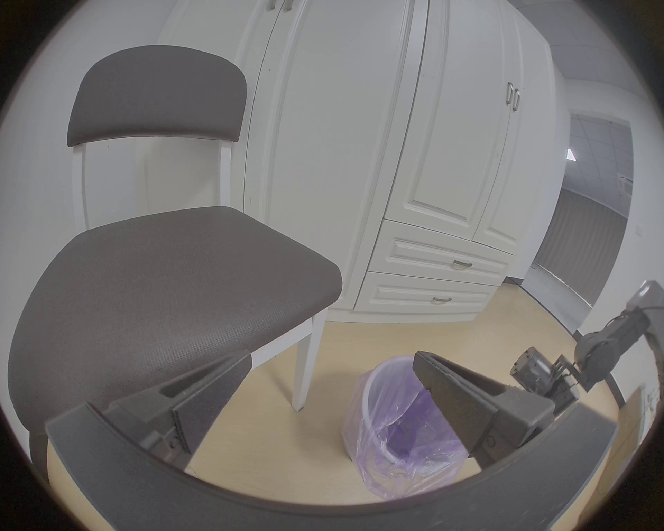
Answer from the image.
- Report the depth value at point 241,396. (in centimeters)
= 39.3
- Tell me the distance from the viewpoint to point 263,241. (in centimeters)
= 23.3
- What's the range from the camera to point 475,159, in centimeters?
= 43.2
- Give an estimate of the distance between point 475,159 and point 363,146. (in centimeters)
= 39.1
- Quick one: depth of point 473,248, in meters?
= 0.593
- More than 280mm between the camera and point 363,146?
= Yes
